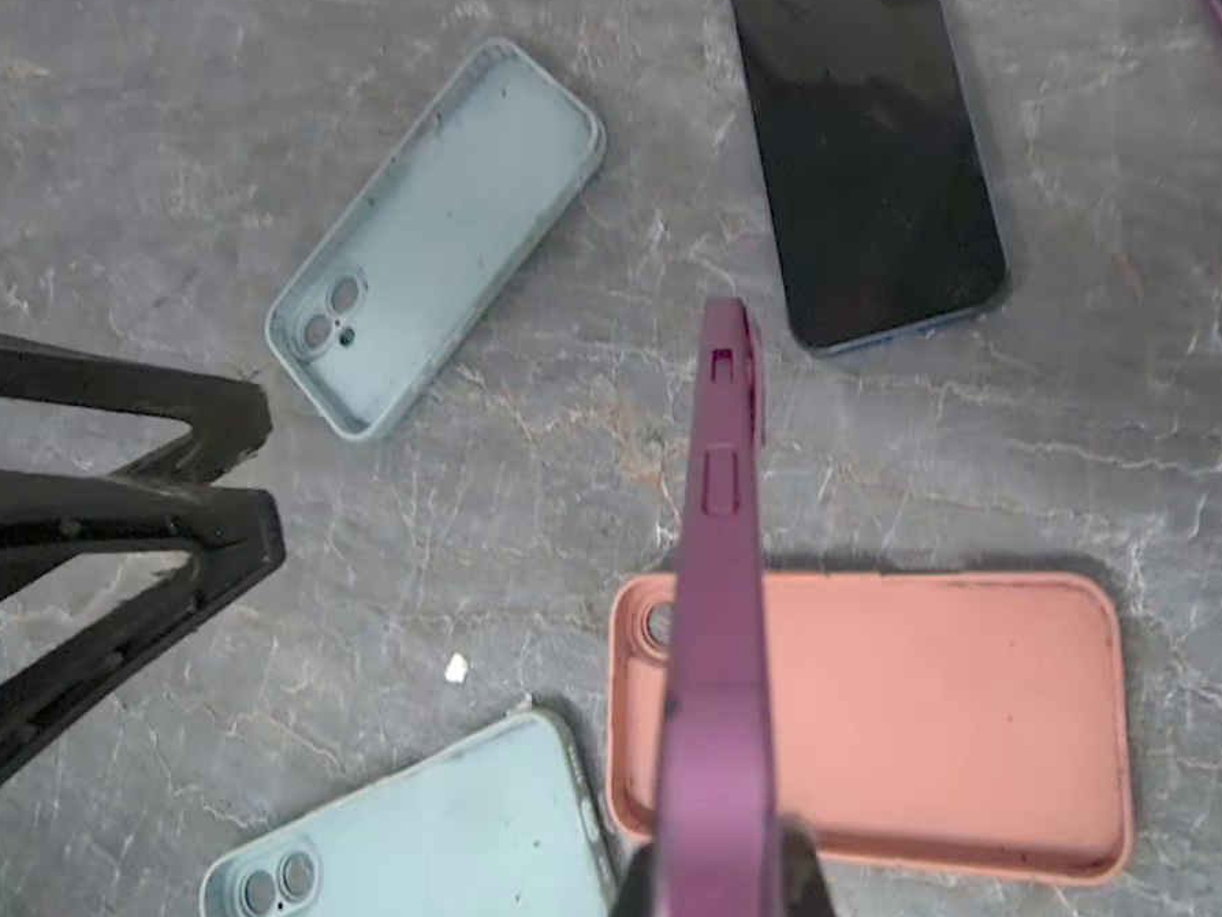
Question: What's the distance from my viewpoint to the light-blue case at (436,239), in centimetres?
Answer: 36.6cm

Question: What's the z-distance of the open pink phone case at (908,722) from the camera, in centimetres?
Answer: 26.8cm

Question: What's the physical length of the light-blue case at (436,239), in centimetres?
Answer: 15.4cm

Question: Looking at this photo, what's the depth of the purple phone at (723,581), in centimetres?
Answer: 8.6cm

